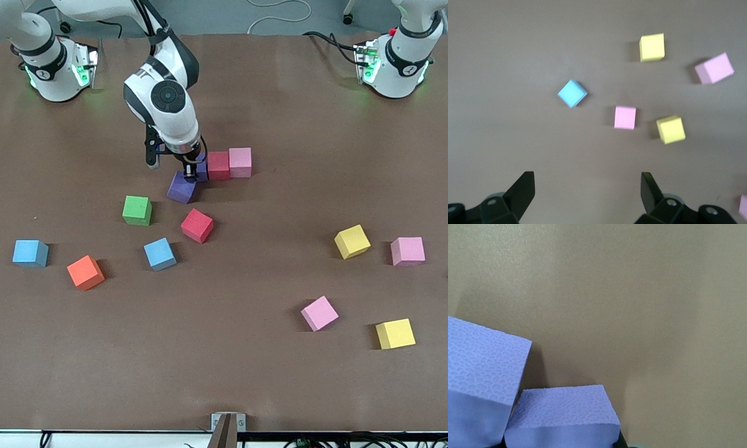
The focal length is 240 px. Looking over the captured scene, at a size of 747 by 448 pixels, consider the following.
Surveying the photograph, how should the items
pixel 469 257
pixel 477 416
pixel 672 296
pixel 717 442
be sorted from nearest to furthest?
pixel 477 416 < pixel 469 257 < pixel 672 296 < pixel 717 442

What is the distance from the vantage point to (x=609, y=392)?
0.608 ft

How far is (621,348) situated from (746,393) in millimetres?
115

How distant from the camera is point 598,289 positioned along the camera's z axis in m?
0.174

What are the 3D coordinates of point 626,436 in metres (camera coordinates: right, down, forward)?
(0.023, 0.082, 0.192)

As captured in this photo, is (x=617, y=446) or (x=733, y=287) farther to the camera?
(x=733, y=287)

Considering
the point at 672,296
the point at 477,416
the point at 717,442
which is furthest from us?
the point at 717,442

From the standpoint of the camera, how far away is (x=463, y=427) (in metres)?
0.102

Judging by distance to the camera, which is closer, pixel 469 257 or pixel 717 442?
pixel 469 257

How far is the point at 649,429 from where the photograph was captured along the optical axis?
194 millimetres

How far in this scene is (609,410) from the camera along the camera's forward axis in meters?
0.133

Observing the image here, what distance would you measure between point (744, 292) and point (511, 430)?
7.54 inches

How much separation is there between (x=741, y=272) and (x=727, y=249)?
0.021m

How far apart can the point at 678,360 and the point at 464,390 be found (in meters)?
0.153

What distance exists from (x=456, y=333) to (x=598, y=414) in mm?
92

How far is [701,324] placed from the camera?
0.189 metres

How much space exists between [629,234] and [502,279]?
0.095 metres

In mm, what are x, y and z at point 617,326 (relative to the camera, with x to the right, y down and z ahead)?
(14, -7, 179)

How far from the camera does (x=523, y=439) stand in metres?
0.112

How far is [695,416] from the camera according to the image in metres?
0.199

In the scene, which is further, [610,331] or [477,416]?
[610,331]

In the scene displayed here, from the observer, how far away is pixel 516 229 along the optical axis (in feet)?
0.524

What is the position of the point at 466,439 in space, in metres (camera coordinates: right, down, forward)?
(-0.062, 0.049, 0.105)
